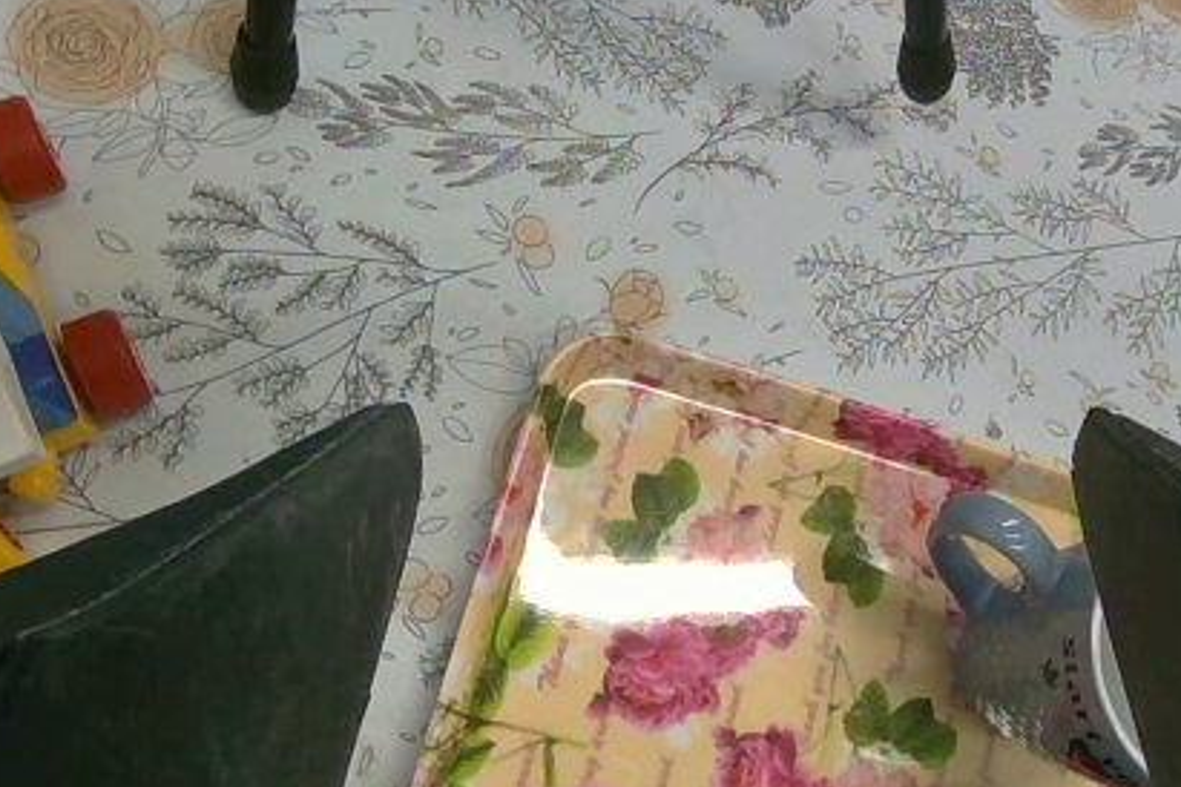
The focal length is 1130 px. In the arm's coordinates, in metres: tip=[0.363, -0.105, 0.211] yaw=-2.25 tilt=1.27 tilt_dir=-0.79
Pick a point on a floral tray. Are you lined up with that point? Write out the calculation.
Floral tray: at (702, 748)
Spot straight below the gripper: (529, 590)
Gap right in the image: about 0.052 m
Gap up in the image: about -0.040 m
Image right, in the arm's axes = (cos(yaw), sin(yaw)) = (cos(-2.25), sin(-2.25)) = (-0.628, -0.778)
Image up, in the arm's axes = (-sin(yaw), cos(yaw)) = (0.778, -0.628)
Move = gap right * image right + gap up * image up = 0.052 * (-0.628, -0.778) + (-0.040) * (0.778, -0.628) = (-0.064, -0.015) m
Target = tip + move = (0.363, -0.105) + (-0.064, -0.015) = (0.299, -0.120) m
Length of the move = sqrt((-0.064)^2 + (-0.015)^2) = 0.066 m
Lined up (within 0.02 m)? 0.066 >= 0.02, so no
